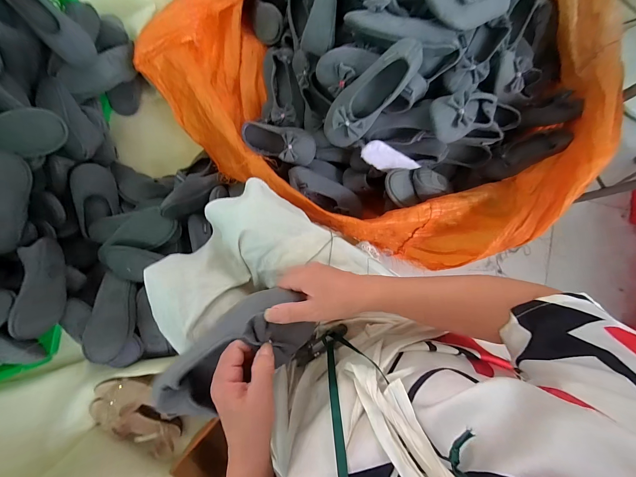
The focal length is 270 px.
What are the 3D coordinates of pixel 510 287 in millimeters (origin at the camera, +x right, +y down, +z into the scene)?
(216, 55, 307)

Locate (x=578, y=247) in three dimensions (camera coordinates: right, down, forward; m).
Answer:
(0.932, 0.033, 0.977)

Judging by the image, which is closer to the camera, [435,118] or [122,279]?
[435,118]

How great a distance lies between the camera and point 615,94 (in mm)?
617

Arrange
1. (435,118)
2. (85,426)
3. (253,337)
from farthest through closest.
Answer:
(85,426) → (435,118) → (253,337)

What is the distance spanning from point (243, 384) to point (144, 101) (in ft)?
3.219

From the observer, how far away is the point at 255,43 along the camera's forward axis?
34.22 inches

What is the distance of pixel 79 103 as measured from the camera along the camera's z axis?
0.767m

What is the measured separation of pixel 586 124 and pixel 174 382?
3.231ft

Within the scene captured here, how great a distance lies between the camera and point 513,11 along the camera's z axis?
694 millimetres

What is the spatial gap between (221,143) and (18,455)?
106.1cm

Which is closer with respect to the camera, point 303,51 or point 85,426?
point 303,51

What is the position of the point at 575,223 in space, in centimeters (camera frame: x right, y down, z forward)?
(93.6, -5.5, 99.3)

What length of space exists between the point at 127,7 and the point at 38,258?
0.807 m

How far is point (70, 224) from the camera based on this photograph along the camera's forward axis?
753mm

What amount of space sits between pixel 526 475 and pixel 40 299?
91.3 cm

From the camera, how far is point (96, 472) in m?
0.677

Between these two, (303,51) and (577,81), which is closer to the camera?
(303,51)

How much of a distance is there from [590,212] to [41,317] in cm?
167.0

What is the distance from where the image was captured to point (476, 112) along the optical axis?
66.6 cm

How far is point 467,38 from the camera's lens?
0.629 m

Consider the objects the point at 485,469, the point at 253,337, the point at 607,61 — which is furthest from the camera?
the point at 607,61

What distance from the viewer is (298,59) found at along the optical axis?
0.686m
